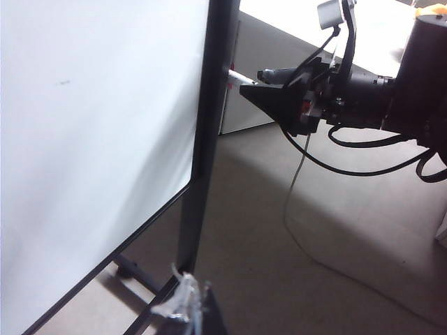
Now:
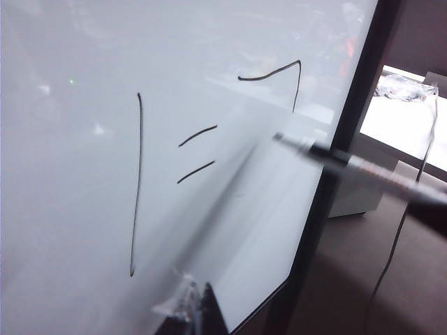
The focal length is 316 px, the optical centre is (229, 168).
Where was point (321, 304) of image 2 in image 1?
[249, 205]
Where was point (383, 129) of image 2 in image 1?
[297, 23]
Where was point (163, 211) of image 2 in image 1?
out of view
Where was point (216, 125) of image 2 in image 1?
out of view
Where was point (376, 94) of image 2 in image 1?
out of view
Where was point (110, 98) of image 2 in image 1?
out of view
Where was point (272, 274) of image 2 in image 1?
[164, 181]
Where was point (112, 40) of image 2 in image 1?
out of view
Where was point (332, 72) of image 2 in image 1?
out of view
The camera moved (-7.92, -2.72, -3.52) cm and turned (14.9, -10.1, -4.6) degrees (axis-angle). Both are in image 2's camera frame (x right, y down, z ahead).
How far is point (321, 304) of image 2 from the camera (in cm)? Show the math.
In image 1: (249, 205)
Lens distortion: small
Without the rotation = (249, 205) rotated by (-14.9, 10.1, 4.6) degrees = (303, 300)
Disparity in x = 303 - 321 = -18 px
Pixels from centre = 303 - 229 = 74 px
Depth = (focal length * move right - pixels from centre * move ahead) / disparity = (316 * (-7.92) - 74 * (-3.52)) / (-18) = (-2502.72 - (-260.48)) / (-18) = -2242.24 / (-18) = 124.6 cm
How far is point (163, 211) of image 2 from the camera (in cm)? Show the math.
In image 1: out of view, so can't triangulate
Depth by eye ≈ 21.0 cm
